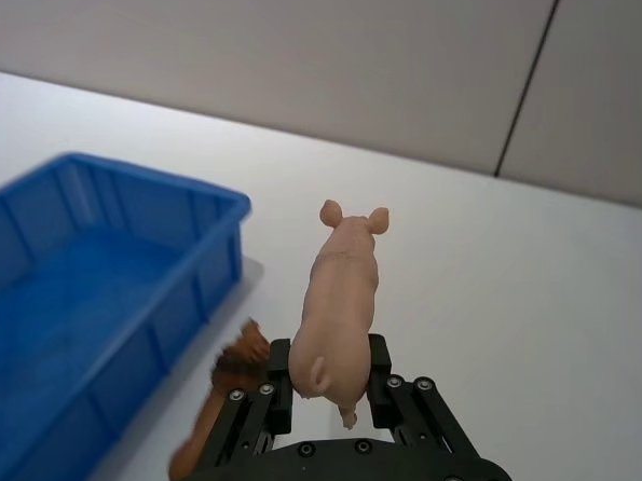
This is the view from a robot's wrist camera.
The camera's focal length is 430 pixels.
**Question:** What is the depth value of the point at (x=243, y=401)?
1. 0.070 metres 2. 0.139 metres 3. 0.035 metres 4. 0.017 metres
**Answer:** 2

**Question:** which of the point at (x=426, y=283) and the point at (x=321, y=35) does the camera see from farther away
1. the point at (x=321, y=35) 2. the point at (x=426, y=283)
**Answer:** 1

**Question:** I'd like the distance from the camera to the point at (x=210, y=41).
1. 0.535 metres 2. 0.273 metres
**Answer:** 1

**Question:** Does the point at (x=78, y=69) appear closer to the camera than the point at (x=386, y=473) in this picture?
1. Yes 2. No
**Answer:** 2

